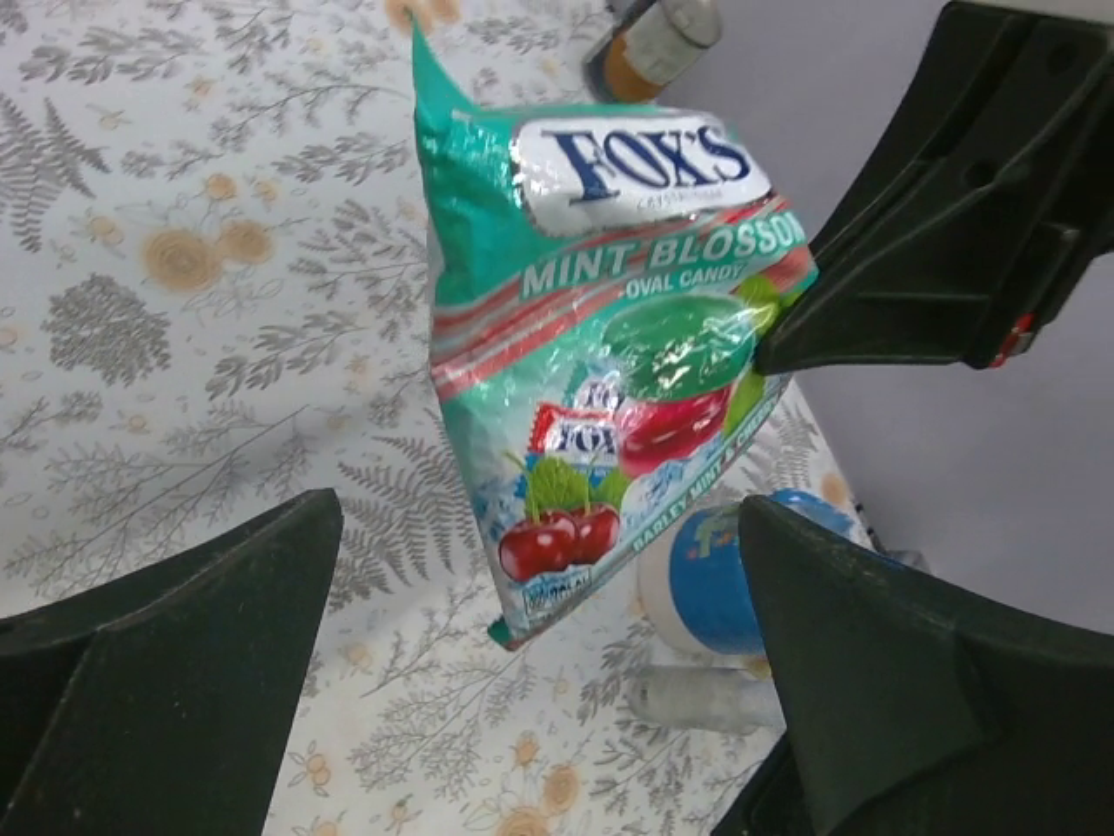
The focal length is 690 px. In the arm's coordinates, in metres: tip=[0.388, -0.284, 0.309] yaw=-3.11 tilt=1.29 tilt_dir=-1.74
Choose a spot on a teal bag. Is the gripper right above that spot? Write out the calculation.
Teal bag: at (617, 253)
Spot straight below the gripper: (240, 605)
Gap right in the picture ≈ 0.018 m
Gap up in the picture ≈ 0.066 m
Picture right, in the arm's axes = (cos(yaw), sin(yaw)) = (cos(-3.11), sin(-3.11)) = (-1.000, -0.032)
Picture up, in the arm's axes = (-sin(yaw), cos(yaw)) = (0.032, -1.000)
Move = gap right × picture right + gap up × picture up = 0.018 × (-1.000, -0.032) + 0.066 × (0.032, -1.000) = (-0.016, -0.067) m
Goal = tip + move = (0.388, -0.284) + (-0.016, -0.067) = (0.372, -0.351) m
Distance to move = √((-0.016)² + (-0.067)²) = 0.069 m
Lined up (within 0.02 m)? 0.069 ≥ 0.02, so no
